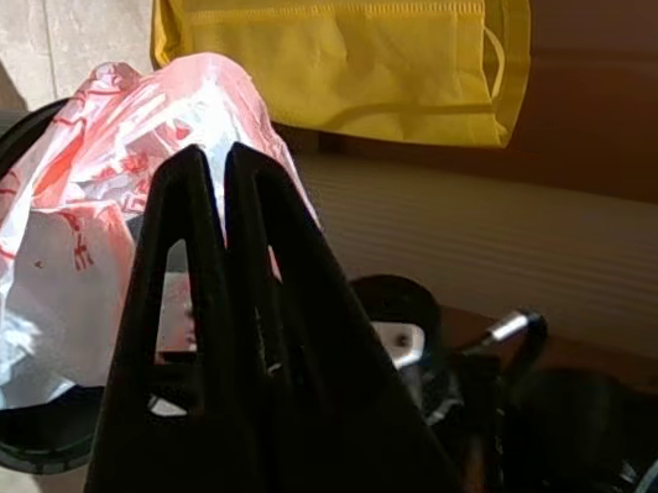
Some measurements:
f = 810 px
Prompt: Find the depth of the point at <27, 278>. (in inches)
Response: 16.4 in

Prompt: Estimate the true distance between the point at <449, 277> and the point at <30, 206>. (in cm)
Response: 55.8 cm

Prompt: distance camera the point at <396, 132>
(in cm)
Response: 87.8 cm

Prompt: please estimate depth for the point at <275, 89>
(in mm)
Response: 886 mm

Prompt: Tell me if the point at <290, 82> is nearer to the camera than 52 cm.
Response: no

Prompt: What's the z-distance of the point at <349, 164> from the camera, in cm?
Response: 96.1 cm

